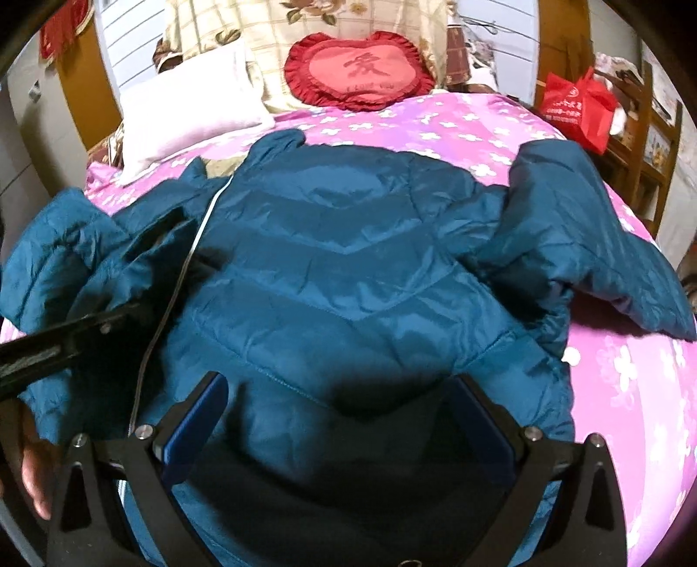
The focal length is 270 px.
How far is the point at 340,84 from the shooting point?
23.10 inches

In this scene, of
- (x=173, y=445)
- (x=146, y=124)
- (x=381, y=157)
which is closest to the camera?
(x=173, y=445)

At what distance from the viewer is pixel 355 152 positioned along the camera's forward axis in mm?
268

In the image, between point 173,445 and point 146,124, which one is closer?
point 173,445

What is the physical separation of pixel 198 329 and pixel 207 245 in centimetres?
9.6

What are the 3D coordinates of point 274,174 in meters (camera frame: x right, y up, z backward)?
(-0.068, 0.135, -0.264)

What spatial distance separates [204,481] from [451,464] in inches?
4.66

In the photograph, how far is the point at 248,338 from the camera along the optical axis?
6.04 inches

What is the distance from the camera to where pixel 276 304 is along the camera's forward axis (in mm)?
170

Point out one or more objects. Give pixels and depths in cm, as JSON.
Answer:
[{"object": "bed", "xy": [479, 127], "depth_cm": 41.7}, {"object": "red heart cushion", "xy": [361, 73], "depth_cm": 56.7}, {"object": "teal quilted puffer jacket", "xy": [348, 271], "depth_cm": 17.9}]

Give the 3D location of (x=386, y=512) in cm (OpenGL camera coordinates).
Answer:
(2.2, -9.4, -8.8)

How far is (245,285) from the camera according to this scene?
0.186 m

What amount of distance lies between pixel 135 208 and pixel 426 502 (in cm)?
42.3

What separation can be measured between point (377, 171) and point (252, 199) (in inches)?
5.13

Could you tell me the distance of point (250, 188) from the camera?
0.860 feet

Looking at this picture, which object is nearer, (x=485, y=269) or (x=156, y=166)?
(x=485, y=269)

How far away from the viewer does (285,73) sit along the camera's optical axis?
0.605 metres

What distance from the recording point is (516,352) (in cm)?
11.8
